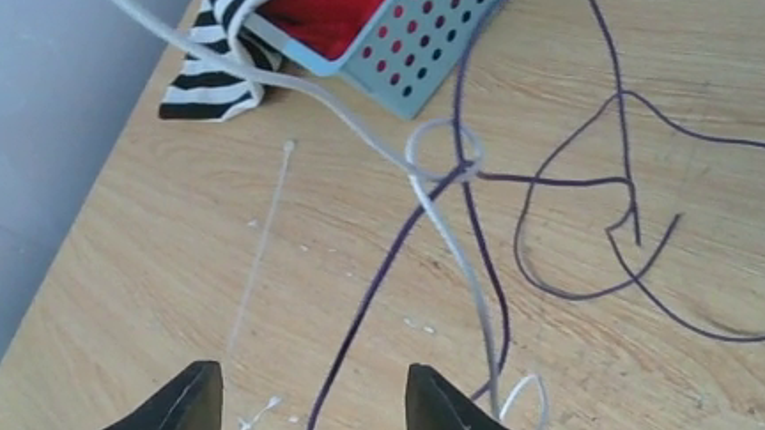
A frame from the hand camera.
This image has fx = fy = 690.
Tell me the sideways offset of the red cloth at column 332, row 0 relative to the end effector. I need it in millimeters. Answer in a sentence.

With respect to the gripper tips, the lateral displacement of the red cloth at column 332, row 0 is 20 mm right.

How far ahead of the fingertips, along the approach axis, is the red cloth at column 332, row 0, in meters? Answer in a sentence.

Depth-wise, along the approach, the red cloth at column 332, row 0 lies in front of the fingers by 0.408 m.

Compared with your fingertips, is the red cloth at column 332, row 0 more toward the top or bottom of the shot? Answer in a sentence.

The red cloth at column 332, row 0 is closer to the top edge than the fingertips.

